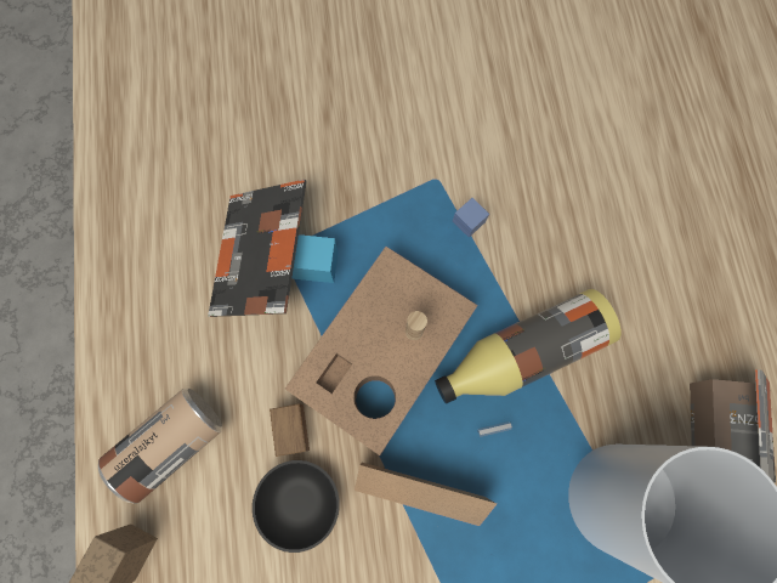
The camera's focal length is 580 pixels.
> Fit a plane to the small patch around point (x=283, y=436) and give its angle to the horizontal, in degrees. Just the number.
0
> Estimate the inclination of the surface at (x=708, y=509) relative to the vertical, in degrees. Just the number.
0
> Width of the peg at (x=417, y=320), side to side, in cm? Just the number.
2.1
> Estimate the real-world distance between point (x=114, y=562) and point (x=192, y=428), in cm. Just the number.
14.5
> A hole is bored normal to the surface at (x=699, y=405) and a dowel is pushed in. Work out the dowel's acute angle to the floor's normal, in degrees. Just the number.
90
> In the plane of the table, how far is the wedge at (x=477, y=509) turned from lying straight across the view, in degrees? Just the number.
15
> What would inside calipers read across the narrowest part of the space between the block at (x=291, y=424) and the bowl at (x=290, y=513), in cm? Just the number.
0.7
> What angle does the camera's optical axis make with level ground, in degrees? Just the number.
76
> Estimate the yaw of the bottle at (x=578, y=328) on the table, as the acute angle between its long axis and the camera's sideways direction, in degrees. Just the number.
25
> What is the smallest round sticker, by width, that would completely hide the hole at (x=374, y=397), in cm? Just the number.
4.7
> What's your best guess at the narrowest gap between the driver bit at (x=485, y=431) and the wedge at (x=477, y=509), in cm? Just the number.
6.4
